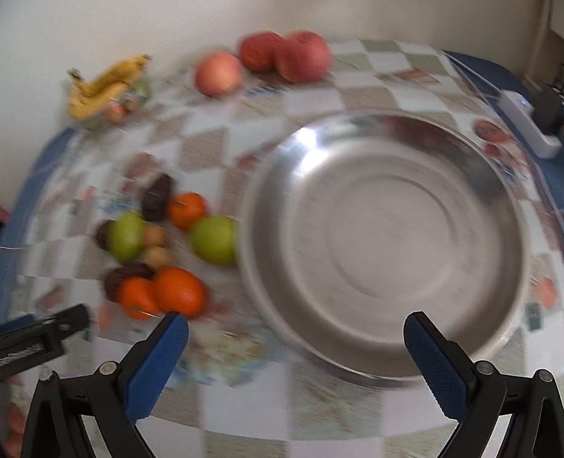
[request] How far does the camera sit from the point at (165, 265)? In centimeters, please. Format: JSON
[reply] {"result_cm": 20.8}
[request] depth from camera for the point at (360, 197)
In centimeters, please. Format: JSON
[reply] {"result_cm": 21.8}
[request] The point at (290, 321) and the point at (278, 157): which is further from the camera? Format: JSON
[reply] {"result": "point at (278, 157)"}
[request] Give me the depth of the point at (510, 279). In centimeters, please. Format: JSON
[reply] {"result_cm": 13.5}
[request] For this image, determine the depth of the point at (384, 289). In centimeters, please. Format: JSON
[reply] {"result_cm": 17.8}
